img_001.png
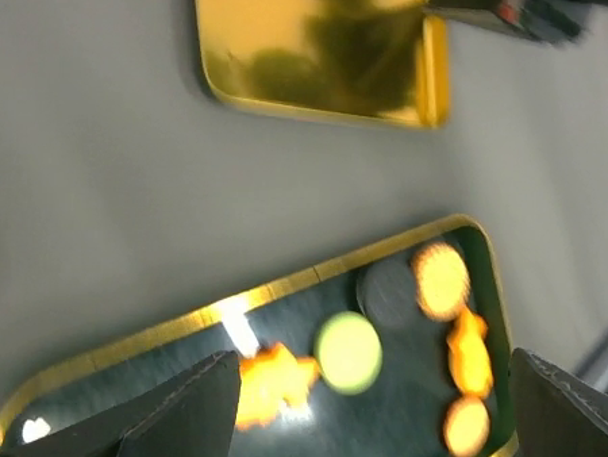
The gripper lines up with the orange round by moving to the right.
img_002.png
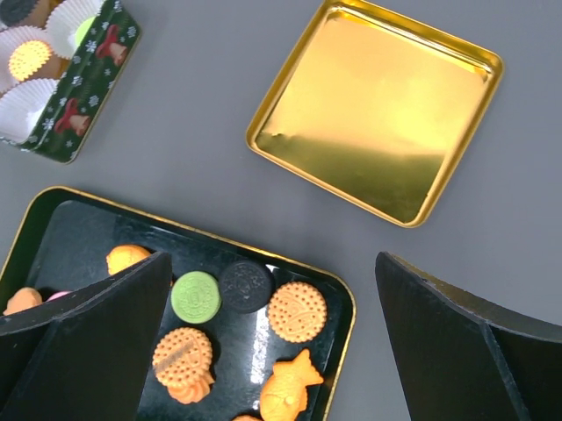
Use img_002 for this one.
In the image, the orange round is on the left.
